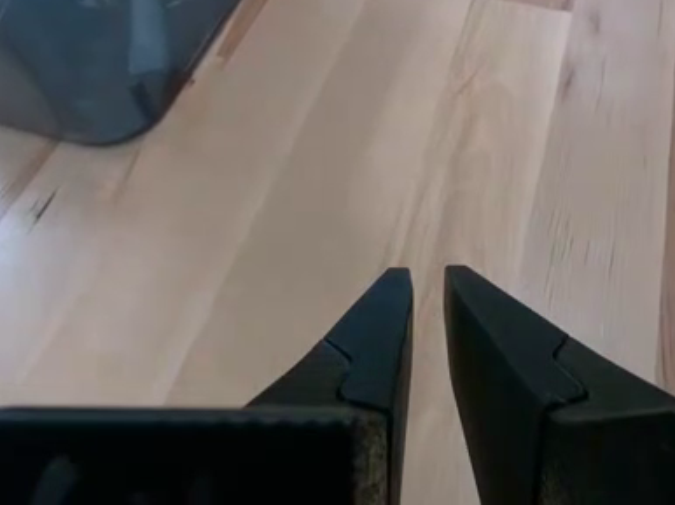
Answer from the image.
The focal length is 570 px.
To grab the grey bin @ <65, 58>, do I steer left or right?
left
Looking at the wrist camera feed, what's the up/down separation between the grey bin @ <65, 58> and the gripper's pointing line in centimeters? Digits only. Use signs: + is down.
-3.5
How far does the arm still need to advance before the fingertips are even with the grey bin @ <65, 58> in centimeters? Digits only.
8.4
